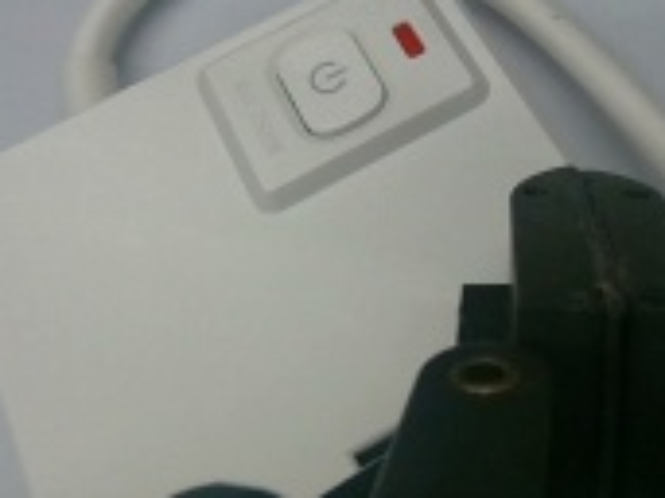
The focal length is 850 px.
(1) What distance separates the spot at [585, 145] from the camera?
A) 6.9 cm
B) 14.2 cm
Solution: B)
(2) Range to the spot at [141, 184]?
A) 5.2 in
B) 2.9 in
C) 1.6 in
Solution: A)
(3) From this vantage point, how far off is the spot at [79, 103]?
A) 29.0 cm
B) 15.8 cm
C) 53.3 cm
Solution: B)
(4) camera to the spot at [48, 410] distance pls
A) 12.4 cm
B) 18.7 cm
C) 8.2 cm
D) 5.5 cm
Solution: A)
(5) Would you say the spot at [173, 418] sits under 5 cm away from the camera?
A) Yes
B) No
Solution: B)
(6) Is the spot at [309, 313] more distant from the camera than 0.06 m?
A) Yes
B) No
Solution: A)
